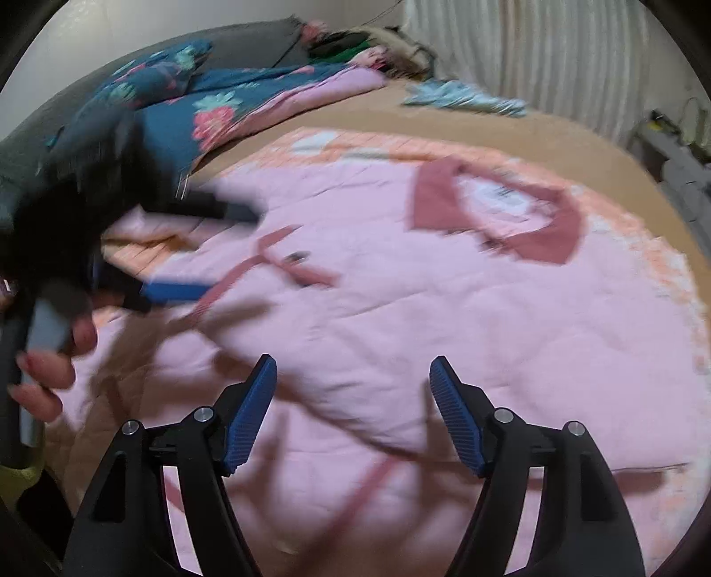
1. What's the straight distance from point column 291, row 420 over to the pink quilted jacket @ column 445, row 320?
130 millimetres
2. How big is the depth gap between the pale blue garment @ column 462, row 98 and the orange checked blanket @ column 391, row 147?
240 millimetres
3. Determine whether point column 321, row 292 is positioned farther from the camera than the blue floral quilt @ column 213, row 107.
No
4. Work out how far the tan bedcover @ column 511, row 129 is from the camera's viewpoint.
596 millimetres
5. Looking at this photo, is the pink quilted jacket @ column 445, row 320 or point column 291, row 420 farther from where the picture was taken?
The pink quilted jacket @ column 445, row 320
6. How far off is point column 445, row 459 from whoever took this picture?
129 millimetres
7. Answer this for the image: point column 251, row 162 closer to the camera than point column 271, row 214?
No
